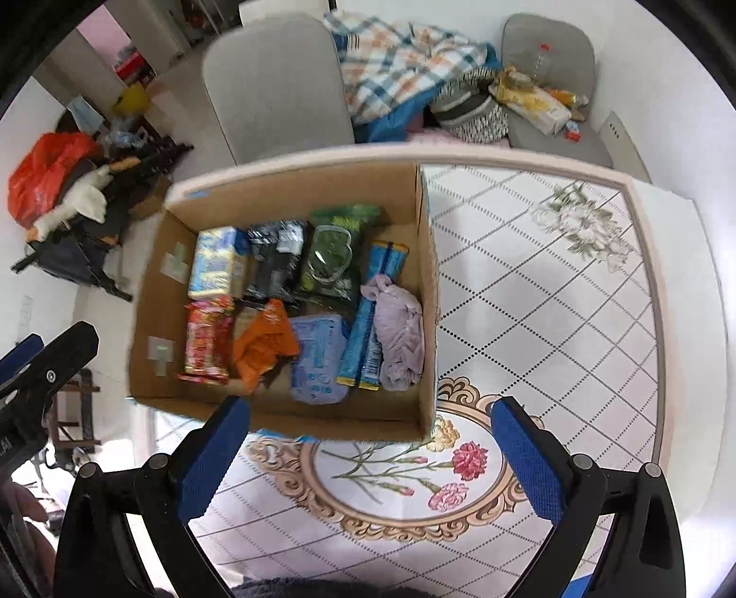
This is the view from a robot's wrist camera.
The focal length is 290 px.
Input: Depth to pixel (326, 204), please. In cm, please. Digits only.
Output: 31.5
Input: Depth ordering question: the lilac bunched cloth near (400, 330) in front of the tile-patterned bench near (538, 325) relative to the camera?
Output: Yes
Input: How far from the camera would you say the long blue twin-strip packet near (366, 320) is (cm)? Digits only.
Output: 29.1
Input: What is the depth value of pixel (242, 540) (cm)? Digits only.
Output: 26.7
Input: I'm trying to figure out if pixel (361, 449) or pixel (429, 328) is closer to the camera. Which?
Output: pixel (429, 328)
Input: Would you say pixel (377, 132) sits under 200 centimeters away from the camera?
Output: Yes
